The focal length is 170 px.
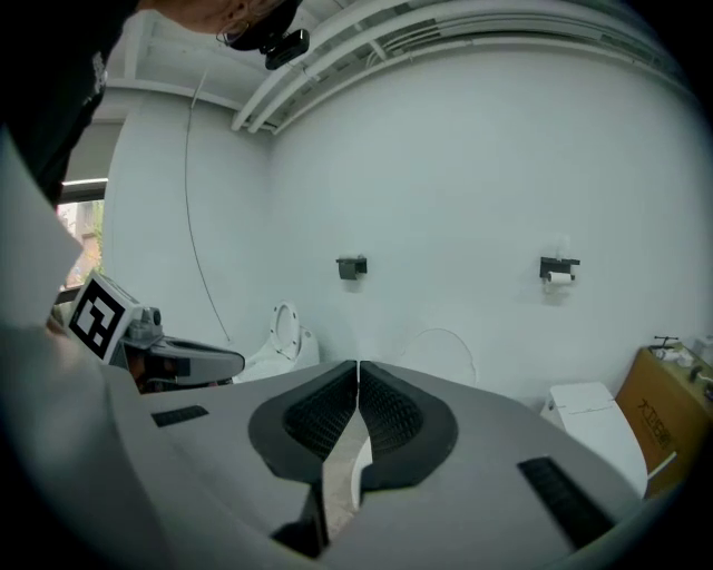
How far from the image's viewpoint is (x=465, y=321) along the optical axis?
2.645 ft

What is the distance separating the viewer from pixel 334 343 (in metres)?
1.360

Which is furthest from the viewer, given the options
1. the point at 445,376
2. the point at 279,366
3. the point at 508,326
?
the point at 279,366

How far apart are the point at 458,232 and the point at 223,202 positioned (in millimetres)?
1910

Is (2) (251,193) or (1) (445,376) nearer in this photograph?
(1) (445,376)

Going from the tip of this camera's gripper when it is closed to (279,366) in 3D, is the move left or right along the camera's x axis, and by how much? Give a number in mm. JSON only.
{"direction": "left", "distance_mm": 561}

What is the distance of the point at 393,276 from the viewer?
3.293 feet

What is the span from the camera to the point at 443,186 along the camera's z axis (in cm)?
76.4

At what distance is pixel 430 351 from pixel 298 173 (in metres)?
1.670

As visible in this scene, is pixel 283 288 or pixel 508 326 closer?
pixel 508 326

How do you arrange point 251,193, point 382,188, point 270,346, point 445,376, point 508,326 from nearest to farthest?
point 445,376, point 508,326, point 382,188, point 270,346, point 251,193

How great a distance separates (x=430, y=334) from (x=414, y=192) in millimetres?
746

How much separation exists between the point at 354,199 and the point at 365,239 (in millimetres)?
288

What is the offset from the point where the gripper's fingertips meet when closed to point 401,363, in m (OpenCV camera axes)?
(0.206, 0.322, 0.588)

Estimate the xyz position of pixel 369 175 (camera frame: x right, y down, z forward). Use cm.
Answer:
(7.8, -67.3, 98.2)

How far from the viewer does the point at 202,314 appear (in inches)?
46.74

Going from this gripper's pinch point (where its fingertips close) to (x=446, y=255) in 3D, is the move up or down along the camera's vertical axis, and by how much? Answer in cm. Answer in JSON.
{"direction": "up", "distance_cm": 18.1}

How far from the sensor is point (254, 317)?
5.245 feet

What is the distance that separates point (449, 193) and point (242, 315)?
197.7cm

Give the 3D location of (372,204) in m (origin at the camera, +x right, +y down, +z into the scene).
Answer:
(0.097, -0.474, 1.003)

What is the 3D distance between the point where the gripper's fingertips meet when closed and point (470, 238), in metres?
0.895

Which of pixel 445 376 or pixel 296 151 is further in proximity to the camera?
pixel 296 151

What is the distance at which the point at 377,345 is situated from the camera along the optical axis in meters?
1.134

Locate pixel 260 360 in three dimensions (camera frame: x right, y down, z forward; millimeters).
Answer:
(-762, 634, 1145)

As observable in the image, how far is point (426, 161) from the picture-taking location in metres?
0.785

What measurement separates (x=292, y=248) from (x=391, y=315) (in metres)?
1.054

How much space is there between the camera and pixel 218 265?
4.274ft
